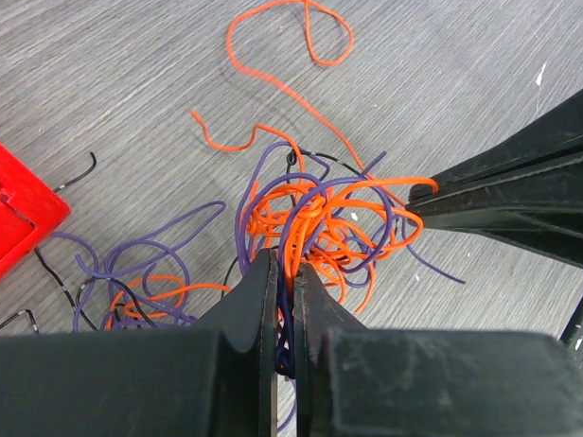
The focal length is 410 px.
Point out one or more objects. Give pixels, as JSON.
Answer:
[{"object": "cables", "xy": [311, 213]}]

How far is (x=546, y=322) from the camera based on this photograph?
31.3 cm

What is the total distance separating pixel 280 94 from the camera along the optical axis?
261mm

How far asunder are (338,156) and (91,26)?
16.2 cm

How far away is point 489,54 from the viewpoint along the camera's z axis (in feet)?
1.10

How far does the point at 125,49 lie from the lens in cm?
23.0

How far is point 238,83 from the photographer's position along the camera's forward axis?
25.2 centimetres

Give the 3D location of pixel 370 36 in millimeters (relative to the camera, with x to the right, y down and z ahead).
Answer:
(57, -131, 293)

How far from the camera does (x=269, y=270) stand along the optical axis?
12.3cm

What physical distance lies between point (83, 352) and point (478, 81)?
357 mm

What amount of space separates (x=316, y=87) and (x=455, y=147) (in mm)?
118

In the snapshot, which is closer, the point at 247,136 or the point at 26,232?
the point at 26,232

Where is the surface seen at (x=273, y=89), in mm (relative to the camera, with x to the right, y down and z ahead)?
(-12, -82, 259)

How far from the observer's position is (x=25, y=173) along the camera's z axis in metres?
0.16

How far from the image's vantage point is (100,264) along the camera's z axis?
210 mm

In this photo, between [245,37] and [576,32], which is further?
[576,32]

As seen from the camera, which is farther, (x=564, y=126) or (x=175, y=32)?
(x=175, y=32)

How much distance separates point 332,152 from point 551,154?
15.7 cm
